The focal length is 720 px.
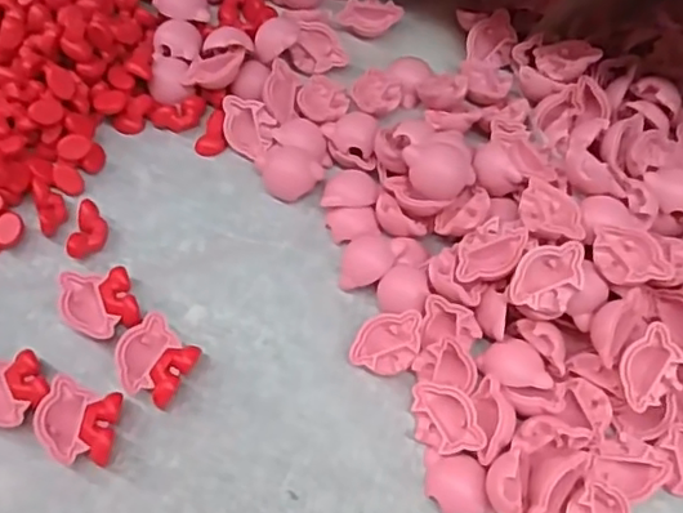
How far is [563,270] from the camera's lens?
0.32 metres

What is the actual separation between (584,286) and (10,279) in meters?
0.28

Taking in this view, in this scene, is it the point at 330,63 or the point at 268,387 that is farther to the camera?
the point at 330,63

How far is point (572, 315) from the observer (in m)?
0.33

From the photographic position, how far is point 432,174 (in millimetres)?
357

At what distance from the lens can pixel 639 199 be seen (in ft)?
1.13

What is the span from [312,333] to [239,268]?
52mm

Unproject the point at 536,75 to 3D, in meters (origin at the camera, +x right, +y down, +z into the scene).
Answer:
(0.108, -0.100, 0.396)

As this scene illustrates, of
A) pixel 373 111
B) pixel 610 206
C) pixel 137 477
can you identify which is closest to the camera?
pixel 137 477

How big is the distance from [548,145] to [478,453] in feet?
0.54

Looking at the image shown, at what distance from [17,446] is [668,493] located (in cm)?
28.7

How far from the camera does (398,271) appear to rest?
353 millimetres

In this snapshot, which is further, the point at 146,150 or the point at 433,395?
the point at 146,150

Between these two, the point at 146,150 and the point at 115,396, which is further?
the point at 146,150

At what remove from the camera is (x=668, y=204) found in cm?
35.0

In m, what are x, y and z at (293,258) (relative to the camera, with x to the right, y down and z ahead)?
(-0.025, 0.001, 0.370)

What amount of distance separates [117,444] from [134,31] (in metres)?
0.24

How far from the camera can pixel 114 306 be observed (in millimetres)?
338

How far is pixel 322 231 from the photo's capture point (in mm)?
379

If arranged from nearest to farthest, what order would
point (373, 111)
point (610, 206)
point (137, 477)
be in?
point (137, 477) → point (610, 206) → point (373, 111)

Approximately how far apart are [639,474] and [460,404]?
0.08 meters

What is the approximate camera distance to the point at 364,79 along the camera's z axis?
0.41 m

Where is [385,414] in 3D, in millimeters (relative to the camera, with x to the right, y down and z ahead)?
(21, 73, 331)
